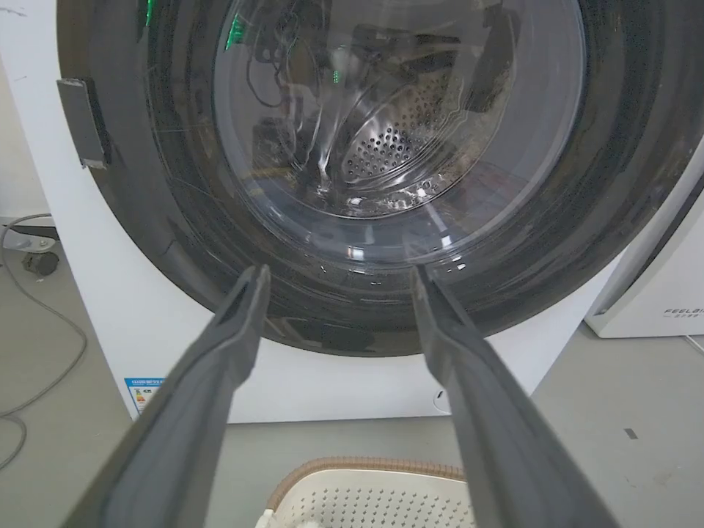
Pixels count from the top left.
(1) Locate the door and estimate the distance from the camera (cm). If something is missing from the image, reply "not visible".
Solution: (173, 184), 29 cm
